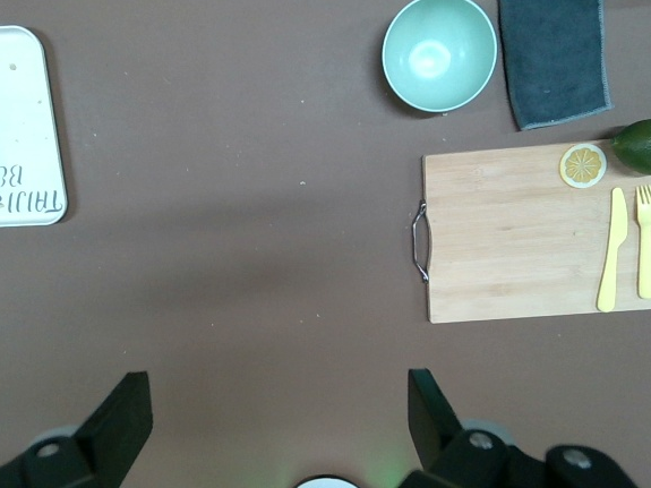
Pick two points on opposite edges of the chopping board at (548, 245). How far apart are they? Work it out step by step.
Real span ≈ 23.6 cm
Edge pixels: (544, 146), (551, 315)
Span in pixels = √((551 - 544)² + (315 - 146)²) = 169 px
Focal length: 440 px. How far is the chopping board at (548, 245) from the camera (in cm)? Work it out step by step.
Distance = focal length × real span / span in pixels = 440 × 23.6 / 169 = 61.4 cm
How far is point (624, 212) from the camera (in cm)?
57.8
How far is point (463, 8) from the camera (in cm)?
51.3
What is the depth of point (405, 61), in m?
0.549
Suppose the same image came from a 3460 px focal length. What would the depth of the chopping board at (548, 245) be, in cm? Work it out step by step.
Distance = focal length × real span / span in pixels = 3460 × 23.6 / 169 = 483.2 cm
